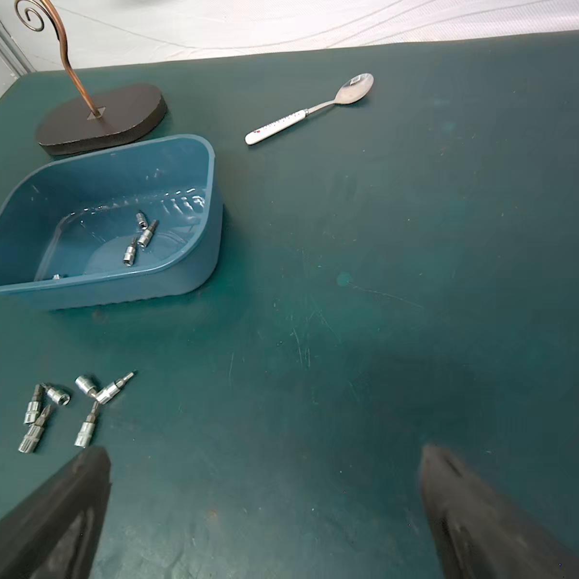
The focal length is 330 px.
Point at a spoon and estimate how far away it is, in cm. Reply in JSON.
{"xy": [356, 87], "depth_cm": 43.8}
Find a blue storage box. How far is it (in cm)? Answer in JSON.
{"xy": [63, 227], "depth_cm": 42.0}
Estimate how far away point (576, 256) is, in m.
0.276
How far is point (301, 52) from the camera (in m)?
0.537
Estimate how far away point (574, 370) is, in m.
0.234
